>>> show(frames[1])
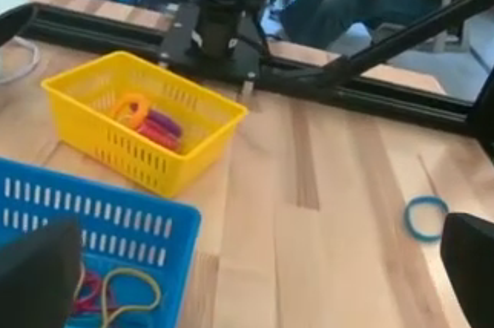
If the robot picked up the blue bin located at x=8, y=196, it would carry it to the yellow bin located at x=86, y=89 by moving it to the right in the frame.
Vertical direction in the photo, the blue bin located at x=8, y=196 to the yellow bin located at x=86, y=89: up.
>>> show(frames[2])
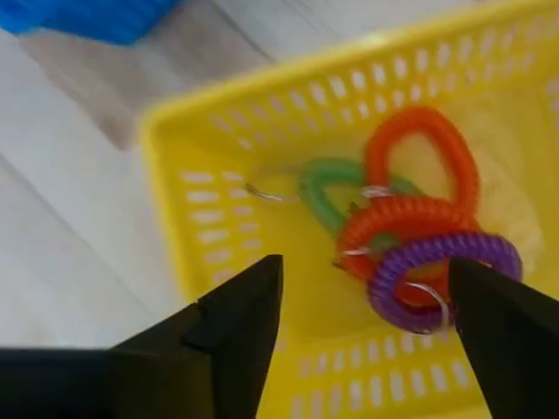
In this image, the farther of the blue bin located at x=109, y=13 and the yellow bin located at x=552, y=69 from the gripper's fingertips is the blue bin.
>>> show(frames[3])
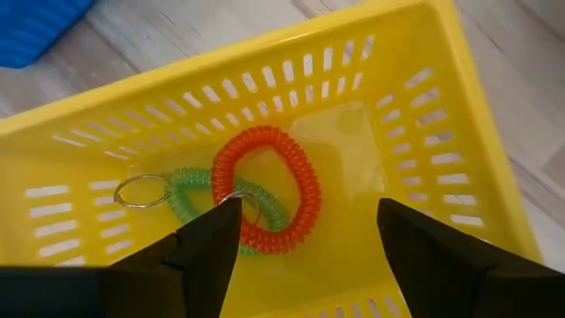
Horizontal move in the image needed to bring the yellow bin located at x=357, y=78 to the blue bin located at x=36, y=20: left.
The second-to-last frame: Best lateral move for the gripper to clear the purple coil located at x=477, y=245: left.
